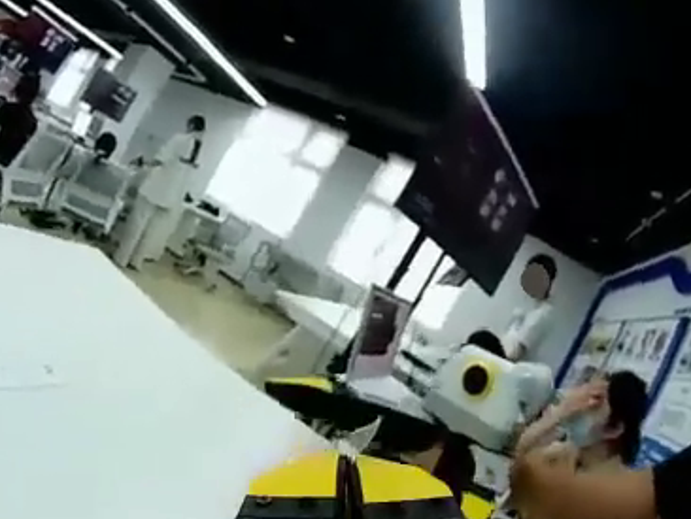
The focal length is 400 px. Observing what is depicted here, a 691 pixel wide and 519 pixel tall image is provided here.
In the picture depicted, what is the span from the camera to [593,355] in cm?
312.6

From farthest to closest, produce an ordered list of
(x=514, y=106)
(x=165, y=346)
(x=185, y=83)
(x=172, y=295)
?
1. (x=185, y=83)
2. (x=172, y=295)
3. (x=514, y=106)
4. (x=165, y=346)

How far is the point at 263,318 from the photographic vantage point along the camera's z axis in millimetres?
4560

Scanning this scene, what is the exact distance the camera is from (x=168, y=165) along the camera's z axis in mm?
3206

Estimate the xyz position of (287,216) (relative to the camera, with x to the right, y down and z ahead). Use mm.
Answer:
(-748, -566, 5152)

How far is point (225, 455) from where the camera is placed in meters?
0.545

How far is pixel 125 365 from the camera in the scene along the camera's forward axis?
2.020ft

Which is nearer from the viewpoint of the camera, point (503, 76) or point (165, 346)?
point (165, 346)

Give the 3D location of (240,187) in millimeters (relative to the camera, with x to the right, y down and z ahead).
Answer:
(-1439, -989, 5314)

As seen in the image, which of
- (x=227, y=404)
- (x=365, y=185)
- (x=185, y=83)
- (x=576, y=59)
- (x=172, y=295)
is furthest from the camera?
(x=185, y=83)

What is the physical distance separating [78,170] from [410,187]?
108.44 inches

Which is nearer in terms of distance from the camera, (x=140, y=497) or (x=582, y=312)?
(x=140, y=497)

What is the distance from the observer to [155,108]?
19.123 feet

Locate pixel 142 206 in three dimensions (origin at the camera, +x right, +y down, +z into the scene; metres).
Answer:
(-1.809, -0.479, 3.226)

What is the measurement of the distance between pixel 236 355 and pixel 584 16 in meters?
3.335

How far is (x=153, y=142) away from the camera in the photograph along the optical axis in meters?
5.679

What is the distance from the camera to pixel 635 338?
2.449 metres

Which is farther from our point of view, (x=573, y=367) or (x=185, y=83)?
(x=185, y=83)

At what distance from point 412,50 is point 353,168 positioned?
7.759ft

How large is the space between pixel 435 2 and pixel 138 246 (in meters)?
3.224

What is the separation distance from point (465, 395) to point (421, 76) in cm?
344.4

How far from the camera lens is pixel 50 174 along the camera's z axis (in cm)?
217.1

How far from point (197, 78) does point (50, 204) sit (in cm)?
415.8
